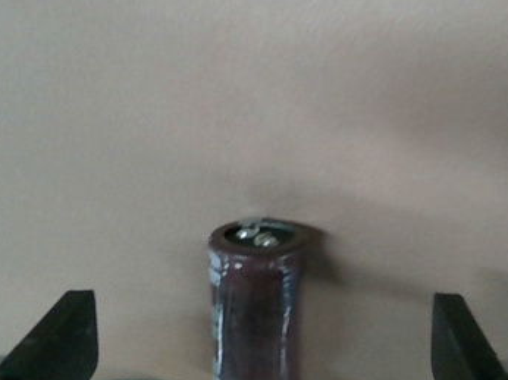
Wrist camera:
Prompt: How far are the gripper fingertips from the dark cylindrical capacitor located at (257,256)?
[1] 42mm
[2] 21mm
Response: 2

